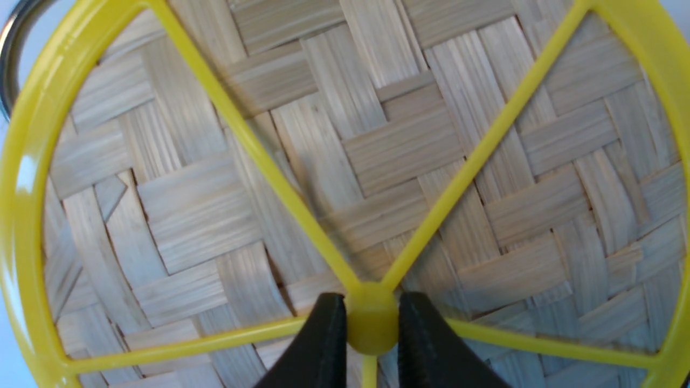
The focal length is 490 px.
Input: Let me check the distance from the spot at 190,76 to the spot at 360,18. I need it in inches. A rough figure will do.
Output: 2 in
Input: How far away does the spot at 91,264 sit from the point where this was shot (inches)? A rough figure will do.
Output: 5 in
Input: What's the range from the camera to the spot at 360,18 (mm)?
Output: 118 mm
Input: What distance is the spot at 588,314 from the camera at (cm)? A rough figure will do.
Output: 14 cm
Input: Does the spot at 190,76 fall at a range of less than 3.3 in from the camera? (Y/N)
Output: N
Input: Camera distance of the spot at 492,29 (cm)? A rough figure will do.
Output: 12 cm
